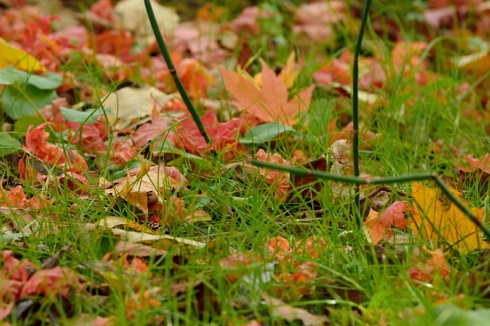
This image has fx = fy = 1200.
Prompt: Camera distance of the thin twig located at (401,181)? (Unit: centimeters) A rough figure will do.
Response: 77 centimeters

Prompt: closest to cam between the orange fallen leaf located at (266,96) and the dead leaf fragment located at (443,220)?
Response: The dead leaf fragment

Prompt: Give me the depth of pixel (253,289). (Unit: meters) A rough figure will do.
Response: 0.79 meters

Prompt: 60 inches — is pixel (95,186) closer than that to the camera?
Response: Yes

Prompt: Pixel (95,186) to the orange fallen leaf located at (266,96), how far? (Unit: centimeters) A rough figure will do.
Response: 18 centimeters

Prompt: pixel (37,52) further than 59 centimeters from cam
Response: Yes

